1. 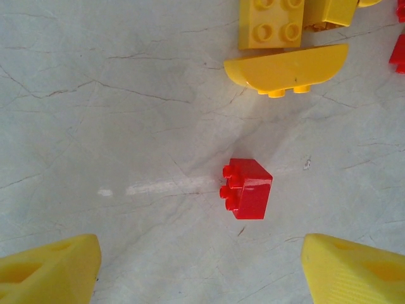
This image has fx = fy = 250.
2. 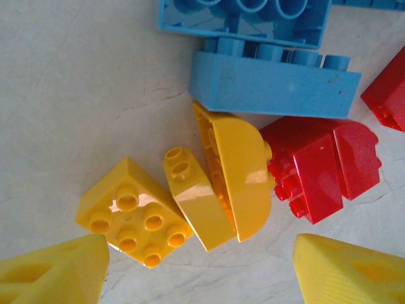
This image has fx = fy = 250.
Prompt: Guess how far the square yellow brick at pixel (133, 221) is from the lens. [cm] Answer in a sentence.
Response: Along the camera's viewing axis, the square yellow brick at pixel (133, 221) is 11.4 cm out.

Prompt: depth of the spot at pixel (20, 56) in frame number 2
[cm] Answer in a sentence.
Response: The distance between the lens and the spot at pixel (20, 56) in frame number 2 is 9.2 cm.

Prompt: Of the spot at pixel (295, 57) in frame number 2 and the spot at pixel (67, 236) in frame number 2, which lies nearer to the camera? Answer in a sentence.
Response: When the spot at pixel (295, 57) in frame number 2 and the spot at pixel (67, 236) in frame number 2 are compared by distance to the camera, the closer is the spot at pixel (295, 57) in frame number 2.

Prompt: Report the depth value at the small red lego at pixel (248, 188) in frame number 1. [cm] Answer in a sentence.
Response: The distance from the camera to the small red lego at pixel (248, 188) in frame number 1 is 15.5 cm.

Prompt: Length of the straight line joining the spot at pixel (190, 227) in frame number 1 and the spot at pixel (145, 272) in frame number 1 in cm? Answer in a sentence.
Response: The direct distance between the spot at pixel (190, 227) in frame number 1 and the spot at pixel (145, 272) in frame number 1 works out to 5.4 cm.

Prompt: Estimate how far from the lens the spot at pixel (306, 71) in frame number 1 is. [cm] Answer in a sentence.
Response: From the lens, the spot at pixel (306, 71) in frame number 1 is about 13.6 cm away.

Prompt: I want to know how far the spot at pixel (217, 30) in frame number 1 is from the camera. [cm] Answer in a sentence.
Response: The z-distance from the camera to the spot at pixel (217, 30) in frame number 1 is 15.0 cm.

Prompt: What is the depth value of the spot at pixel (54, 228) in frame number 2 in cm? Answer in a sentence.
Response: From the lens, the spot at pixel (54, 228) in frame number 2 is about 12.4 cm away.

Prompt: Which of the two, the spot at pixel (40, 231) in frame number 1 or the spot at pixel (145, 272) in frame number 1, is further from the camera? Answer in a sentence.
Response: Out of the spot at pixel (40, 231) in frame number 1 and the spot at pixel (145, 272) in frame number 1, the one further from the camera is the spot at pixel (145, 272) in frame number 1.

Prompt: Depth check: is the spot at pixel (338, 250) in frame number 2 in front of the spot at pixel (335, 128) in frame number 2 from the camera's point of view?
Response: Yes

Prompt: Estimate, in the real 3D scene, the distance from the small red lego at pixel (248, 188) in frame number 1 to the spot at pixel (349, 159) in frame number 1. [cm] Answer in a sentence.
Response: The vector from the small red lego at pixel (248, 188) in frame number 1 to the spot at pixel (349, 159) in frame number 1 has a length of 10.3 cm.

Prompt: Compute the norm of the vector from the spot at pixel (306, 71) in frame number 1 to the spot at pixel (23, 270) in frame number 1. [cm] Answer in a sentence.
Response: The spot at pixel (23, 270) in frame number 1 lies at a distance from the spot at pixel (306, 71) in frame number 1 of about 14.9 cm.

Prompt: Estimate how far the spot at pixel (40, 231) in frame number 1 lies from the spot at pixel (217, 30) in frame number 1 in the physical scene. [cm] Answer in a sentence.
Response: The distance of the spot at pixel (217, 30) in frame number 1 from the spot at pixel (40, 231) in frame number 1 is about 18.1 cm.

